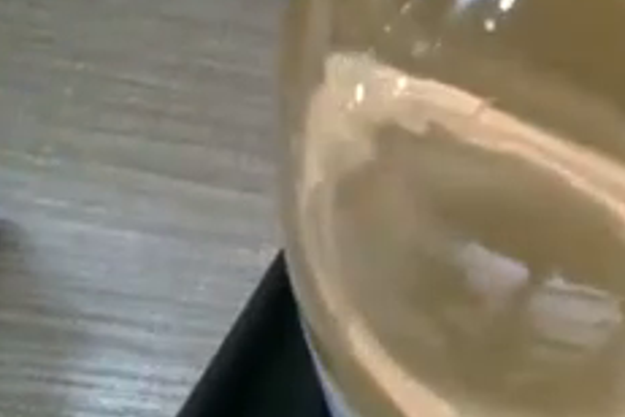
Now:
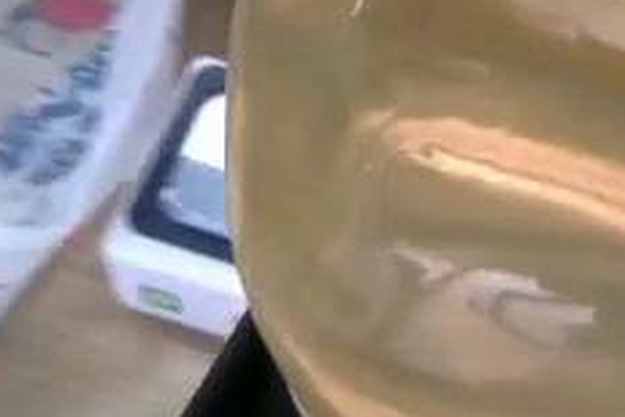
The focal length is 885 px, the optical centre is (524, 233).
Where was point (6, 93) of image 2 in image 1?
out of view
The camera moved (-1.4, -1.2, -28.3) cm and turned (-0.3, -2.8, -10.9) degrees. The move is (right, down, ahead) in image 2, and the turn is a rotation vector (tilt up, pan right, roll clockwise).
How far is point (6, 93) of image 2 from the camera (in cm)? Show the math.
In image 1: out of view, so can't triangulate
Depth: about 45.1 cm
